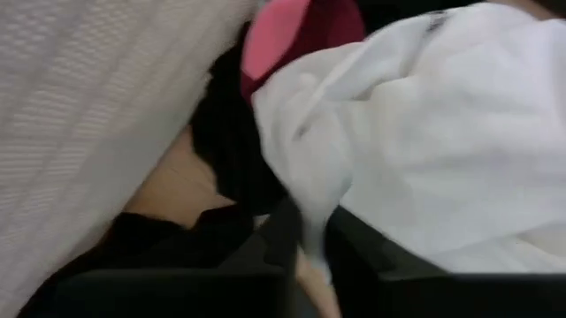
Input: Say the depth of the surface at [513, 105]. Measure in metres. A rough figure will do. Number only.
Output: 0.11
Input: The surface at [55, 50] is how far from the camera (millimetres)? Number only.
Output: 97
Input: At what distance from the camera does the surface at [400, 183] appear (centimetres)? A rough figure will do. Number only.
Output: 11
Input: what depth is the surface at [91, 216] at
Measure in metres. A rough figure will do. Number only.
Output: 0.19
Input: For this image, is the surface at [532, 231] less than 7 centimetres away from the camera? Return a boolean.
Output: False
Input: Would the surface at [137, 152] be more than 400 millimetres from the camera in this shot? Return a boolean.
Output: False
